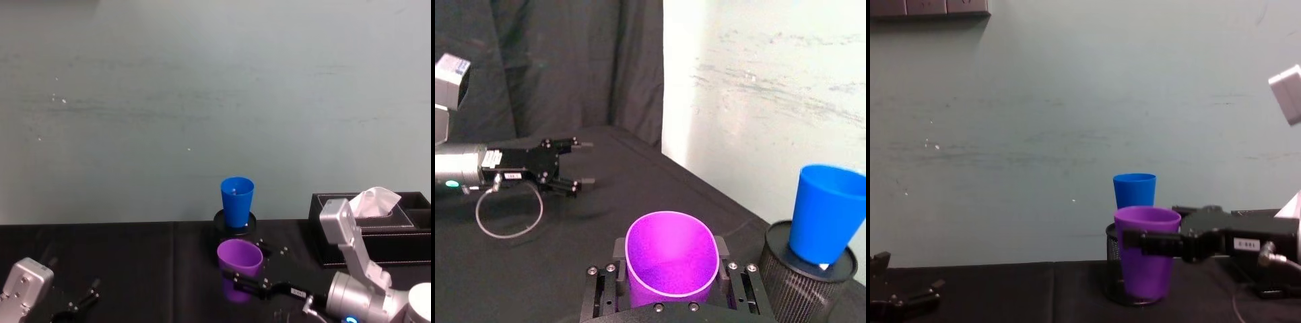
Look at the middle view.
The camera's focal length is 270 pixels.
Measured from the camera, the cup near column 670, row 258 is 0.172 m away.
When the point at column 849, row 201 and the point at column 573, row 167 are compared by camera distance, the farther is the point at column 573, row 167.
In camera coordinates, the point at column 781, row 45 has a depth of 0.652 m.
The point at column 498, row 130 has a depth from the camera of 0.736 m.
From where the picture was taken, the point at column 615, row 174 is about 0.595 m away.
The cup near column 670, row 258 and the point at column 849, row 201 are 0.155 m apart.
